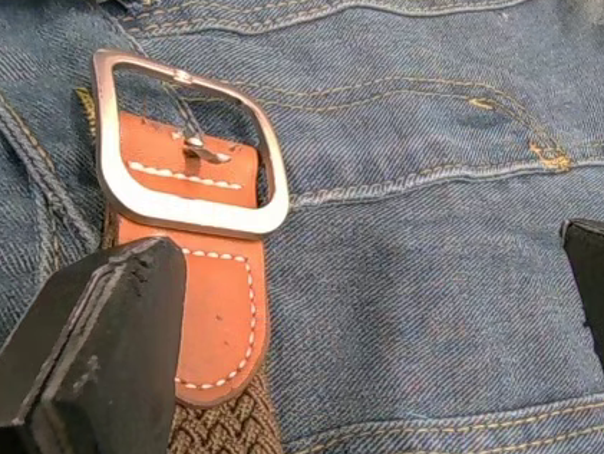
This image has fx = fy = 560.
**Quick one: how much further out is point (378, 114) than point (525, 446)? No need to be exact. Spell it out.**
Thirty-six millimetres

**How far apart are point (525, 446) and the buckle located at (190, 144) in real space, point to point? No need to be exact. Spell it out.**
One hundred three millimetres

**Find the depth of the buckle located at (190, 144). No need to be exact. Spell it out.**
One hundred twenty-six millimetres

